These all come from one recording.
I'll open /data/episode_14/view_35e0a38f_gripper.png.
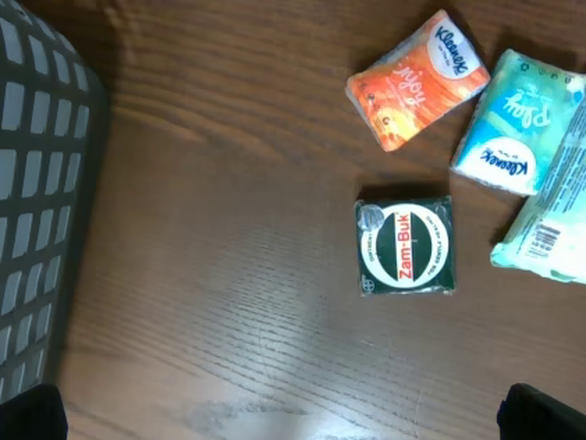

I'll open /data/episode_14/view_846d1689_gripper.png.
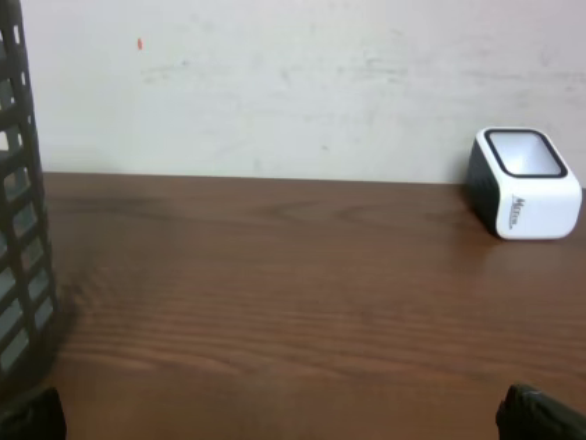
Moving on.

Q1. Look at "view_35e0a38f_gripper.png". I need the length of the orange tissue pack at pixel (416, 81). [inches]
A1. It comes to about 3.0 inches.

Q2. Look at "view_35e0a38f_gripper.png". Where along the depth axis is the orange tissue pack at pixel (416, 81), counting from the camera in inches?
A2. Its depth is about 10.6 inches.

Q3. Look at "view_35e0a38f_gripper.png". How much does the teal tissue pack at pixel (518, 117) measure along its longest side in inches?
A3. Estimated 2.9 inches.

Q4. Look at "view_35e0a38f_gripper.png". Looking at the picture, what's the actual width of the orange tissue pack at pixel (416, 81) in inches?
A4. 2.0 inches, roughly.

